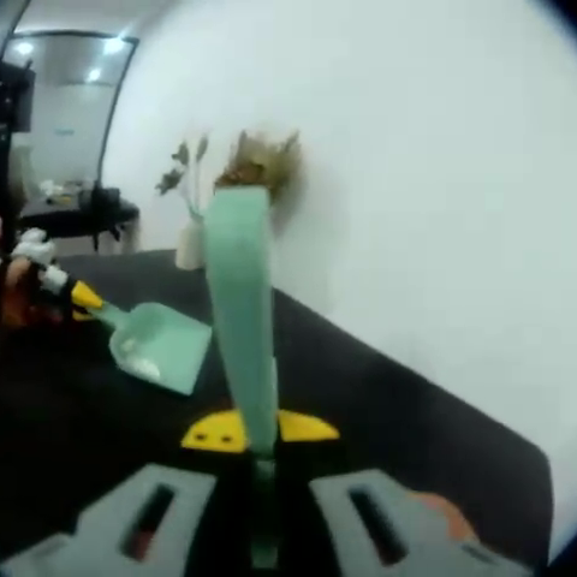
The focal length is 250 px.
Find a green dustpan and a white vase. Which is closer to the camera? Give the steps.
Green dustpan: at (159, 343), depth ≈ 33.7 cm
White vase: at (190, 259), depth ≈ 60.7 cm
Compare the depths: 33.7 < 60.7
Answer: green dustpan
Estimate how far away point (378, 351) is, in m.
0.47
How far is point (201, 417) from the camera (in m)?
0.26
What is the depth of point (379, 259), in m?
0.46
